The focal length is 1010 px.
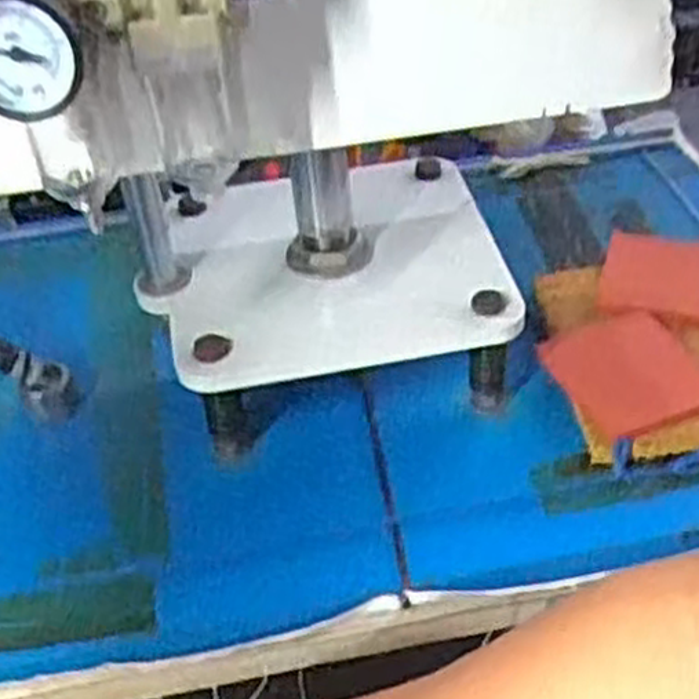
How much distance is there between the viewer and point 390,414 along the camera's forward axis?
1.898 feet

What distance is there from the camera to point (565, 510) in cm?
52.4

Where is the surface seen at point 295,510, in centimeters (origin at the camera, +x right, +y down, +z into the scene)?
(-2.9, 8.8, 54.4)

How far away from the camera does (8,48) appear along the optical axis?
0.36 metres

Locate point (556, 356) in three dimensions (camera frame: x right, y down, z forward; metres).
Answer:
(0.122, 0.006, 0.599)

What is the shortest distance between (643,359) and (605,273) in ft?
0.25

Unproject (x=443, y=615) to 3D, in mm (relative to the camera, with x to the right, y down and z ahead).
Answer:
(48, 136, 503)

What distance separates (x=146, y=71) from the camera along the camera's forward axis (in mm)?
414

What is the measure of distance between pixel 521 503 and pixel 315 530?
0.11m

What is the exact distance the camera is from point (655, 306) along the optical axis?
2.067 feet

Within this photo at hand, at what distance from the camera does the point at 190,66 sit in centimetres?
41.0

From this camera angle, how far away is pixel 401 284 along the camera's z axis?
0.59 meters

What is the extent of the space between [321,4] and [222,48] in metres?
0.06

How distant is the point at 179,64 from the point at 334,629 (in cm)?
26.3

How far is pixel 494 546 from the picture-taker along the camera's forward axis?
0.51 m

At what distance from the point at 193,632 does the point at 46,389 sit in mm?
193

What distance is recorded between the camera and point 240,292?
1.897ft
